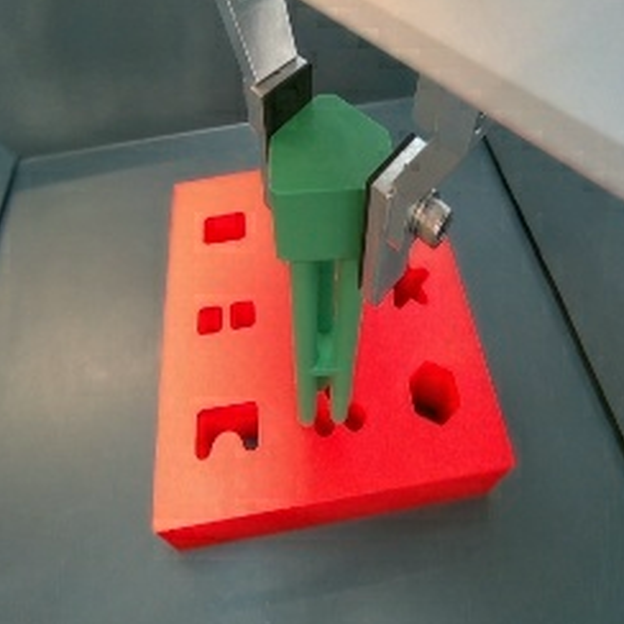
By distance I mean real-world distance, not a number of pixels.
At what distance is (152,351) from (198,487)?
132 millimetres

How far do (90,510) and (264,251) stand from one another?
19.6cm

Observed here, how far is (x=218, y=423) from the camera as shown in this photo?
0.28m

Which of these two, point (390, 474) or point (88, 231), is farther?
point (88, 231)

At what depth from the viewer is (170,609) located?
0.864ft

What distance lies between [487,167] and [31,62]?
0.49 metres

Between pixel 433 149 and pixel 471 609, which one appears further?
pixel 471 609

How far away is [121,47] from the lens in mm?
409

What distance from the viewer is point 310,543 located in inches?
11.00

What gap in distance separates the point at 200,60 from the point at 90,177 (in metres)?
0.16

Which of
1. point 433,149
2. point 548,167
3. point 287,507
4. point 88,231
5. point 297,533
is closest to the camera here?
point 433,149

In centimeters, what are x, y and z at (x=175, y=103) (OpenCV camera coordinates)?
(-15.5, -17.8, 45.1)

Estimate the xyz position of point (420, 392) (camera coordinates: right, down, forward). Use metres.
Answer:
(0.082, 0.046, 0.302)

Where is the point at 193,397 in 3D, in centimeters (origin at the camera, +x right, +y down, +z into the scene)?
(-8.2, 4.4, 27.4)

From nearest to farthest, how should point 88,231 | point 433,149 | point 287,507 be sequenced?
1. point 433,149
2. point 287,507
3. point 88,231

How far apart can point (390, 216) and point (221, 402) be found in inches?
7.66

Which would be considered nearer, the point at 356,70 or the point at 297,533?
the point at 297,533

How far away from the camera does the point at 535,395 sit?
32.3 centimetres

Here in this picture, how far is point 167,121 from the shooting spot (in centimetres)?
46.0

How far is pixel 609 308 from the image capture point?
12.27 inches

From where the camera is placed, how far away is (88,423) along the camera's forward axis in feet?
1.05

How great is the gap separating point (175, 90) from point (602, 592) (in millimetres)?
507

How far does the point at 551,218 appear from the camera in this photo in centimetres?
36.4
